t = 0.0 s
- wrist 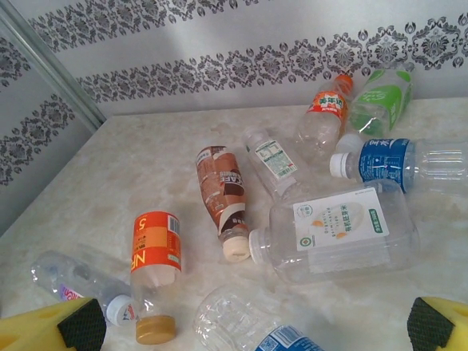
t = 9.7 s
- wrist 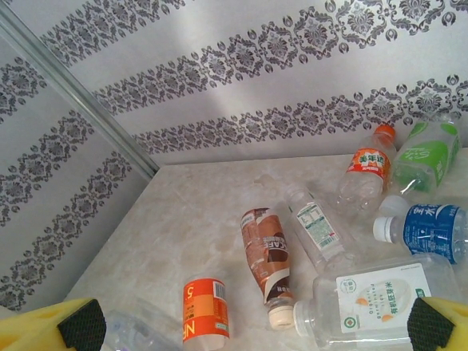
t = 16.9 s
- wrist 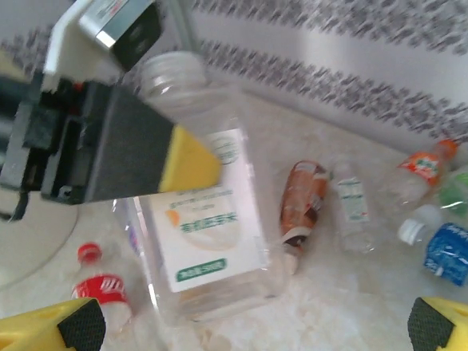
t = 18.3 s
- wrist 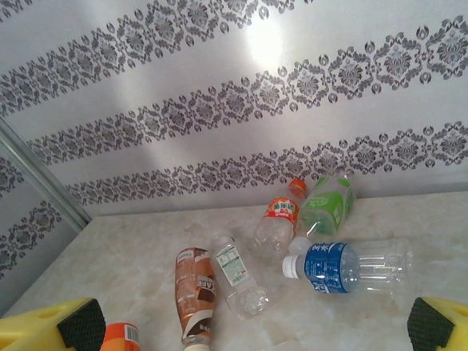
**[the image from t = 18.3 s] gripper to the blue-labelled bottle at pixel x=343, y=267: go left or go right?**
right

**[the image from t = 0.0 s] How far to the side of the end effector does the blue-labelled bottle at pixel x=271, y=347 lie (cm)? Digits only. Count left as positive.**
-1.2

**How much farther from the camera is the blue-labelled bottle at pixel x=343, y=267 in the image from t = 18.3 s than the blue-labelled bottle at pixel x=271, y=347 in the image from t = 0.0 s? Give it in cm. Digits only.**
12.0

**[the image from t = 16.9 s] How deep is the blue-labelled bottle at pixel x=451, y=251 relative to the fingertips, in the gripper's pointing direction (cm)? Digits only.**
21.0

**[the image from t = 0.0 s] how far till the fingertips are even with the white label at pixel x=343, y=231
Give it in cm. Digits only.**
18.8

